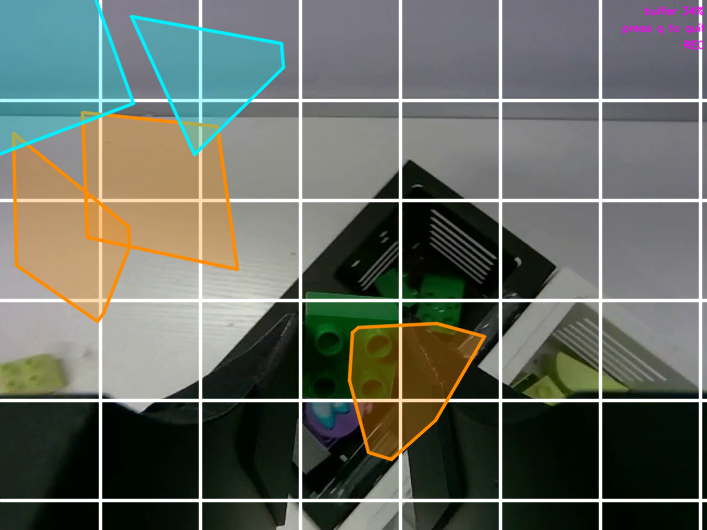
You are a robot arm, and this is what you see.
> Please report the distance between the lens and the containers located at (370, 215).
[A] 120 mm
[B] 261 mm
B
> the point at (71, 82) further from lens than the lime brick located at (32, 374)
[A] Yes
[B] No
A
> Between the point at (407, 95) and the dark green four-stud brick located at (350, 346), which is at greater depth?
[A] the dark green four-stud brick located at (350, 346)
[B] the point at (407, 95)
B
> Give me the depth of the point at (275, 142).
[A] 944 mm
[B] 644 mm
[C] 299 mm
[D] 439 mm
D
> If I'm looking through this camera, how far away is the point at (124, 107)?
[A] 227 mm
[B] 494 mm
B
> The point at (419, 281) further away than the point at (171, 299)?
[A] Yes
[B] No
B
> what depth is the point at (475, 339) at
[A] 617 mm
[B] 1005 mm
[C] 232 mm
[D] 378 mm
C
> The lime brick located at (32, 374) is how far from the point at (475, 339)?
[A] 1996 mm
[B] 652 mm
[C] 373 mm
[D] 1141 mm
C
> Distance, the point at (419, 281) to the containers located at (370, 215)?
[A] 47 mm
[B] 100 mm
B
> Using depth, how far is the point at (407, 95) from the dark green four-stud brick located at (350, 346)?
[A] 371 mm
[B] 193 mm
A
